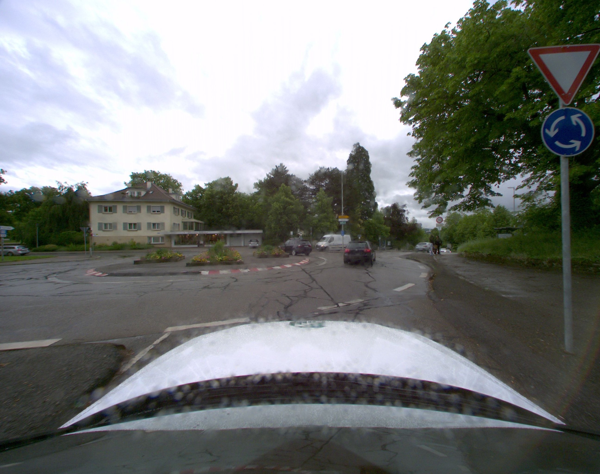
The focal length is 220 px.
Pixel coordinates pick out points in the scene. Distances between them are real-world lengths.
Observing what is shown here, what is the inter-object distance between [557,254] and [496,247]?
133 inches

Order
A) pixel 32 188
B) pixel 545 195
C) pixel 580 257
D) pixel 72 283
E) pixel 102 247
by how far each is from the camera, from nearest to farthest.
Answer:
pixel 580 257
pixel 72 283
pixel 545 195
pixel 102 247
pixel 32 188

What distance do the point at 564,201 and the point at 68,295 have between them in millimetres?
21457

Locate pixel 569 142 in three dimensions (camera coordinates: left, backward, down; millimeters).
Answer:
(-3263, -2765, -1136)

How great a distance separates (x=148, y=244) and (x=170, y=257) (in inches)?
1280

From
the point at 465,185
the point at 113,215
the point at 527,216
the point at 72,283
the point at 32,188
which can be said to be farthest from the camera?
the point at 32,188

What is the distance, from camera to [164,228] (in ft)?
141

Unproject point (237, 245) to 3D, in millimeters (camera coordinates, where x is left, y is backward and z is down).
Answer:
(13534, -45295, 1876)

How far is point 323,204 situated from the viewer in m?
40.7

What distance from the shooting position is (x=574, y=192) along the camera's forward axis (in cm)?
1112

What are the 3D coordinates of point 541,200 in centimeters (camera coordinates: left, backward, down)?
(-1651, -1560, -241)

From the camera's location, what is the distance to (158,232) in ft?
140

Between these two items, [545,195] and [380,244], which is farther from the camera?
[380,244]

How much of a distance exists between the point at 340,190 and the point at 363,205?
49.3 feet

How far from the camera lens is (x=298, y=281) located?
825 cm

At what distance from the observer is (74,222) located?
4089 cm

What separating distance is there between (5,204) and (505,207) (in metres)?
114

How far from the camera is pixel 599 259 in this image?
7488mm

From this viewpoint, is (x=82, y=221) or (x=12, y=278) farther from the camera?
(x=82, y=221)

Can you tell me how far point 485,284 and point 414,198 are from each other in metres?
9.82

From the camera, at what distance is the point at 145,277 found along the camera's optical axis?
32.2ft

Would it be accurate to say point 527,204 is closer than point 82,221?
Yes

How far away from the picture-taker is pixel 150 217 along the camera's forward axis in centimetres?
4244
